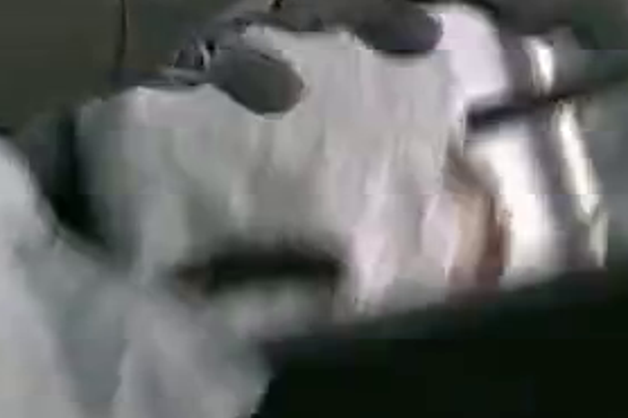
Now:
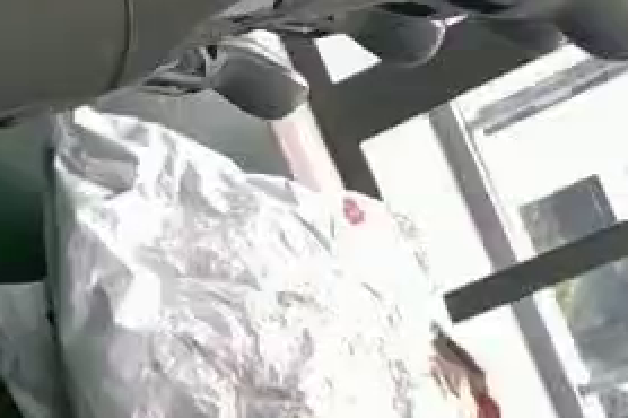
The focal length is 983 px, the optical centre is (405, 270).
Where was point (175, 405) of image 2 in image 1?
[192, 190]
